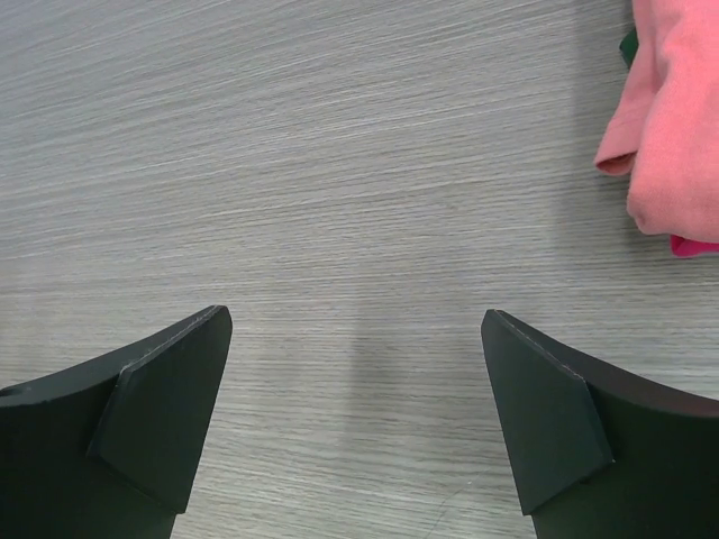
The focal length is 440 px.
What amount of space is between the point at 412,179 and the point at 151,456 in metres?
0.210

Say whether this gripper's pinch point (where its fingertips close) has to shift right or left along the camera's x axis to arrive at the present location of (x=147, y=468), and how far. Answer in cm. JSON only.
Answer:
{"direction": "left", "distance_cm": 4.4}

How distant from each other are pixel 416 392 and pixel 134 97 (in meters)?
0.360

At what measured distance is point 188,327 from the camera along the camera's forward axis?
0.398 ft

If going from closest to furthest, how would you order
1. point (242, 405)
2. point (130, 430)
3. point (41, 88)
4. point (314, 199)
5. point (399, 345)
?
point (130, 430)
point (399, 345)
point (242, 405)
point (314, 199)
point (41, 88)

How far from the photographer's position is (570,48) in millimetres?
255

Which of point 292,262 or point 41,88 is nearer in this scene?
point 292,262

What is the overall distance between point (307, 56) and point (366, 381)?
0.243 metres

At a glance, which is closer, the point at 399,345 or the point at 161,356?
the point at 161,356

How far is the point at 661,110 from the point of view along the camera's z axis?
0.141 meters

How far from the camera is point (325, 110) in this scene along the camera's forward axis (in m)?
0.308

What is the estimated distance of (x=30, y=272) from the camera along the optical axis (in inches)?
14.59

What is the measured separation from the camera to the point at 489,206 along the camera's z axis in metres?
0.244

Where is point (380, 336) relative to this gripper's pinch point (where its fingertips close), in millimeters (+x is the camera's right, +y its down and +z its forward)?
(13, 19, 95)

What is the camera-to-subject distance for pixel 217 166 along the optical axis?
0.328 m

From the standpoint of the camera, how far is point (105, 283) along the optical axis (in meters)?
0.334

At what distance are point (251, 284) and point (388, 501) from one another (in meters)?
0.151

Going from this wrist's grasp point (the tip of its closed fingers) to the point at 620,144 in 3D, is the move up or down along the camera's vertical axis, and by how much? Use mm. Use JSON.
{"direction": "up", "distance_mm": 68}

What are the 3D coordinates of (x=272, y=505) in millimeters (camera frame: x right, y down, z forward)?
(-48, 129, 237)

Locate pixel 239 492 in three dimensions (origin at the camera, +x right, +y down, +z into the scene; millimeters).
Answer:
(-68, 126, 246)

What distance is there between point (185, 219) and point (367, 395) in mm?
191

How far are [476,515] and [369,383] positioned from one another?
81 mm

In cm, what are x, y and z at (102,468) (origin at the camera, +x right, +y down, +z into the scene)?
(-4.7, 3.6, 7.9)

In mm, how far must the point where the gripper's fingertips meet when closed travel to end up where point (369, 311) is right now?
102

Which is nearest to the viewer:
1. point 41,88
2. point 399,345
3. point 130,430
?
point 130,430

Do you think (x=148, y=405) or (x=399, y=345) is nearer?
(x=148, y=405)

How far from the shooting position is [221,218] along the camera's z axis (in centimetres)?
31.2
